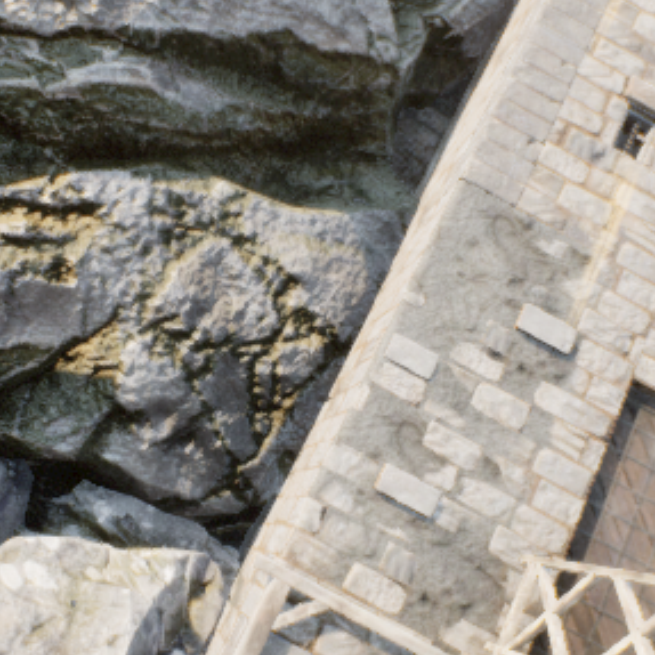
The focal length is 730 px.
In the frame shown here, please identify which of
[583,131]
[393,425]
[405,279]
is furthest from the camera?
[583,131]

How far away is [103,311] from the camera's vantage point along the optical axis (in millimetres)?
8819

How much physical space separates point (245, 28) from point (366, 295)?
411cm

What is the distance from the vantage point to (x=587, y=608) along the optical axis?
9.00 metres

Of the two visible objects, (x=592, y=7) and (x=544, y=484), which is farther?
(x=592, y=7)

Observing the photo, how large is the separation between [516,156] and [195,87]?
4.35 m

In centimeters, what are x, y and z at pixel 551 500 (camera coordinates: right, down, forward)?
(257, 207, 900)

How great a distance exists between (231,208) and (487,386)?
4.06m

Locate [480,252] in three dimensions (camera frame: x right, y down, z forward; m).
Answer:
(1.85, -0.92, 9.57)

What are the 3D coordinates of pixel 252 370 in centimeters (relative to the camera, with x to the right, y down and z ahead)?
(-108, 61, 991)

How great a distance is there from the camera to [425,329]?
29.9 feet

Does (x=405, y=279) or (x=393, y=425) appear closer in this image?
(x=393, y=425)

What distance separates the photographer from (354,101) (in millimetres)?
11825

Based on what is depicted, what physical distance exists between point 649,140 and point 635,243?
1581mm

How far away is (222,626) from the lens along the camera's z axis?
8.87m

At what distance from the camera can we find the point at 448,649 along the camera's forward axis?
825cm

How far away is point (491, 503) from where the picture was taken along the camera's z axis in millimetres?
8807

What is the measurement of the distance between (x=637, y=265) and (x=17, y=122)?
8082mm

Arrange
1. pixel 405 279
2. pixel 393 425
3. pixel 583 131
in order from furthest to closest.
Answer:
pixel 583 131 → pixel 405 279 → pixel 393 425

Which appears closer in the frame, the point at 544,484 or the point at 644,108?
the point at 544,484

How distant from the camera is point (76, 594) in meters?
8.13

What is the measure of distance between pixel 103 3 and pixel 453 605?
8.31m

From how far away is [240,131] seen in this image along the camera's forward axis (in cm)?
1067
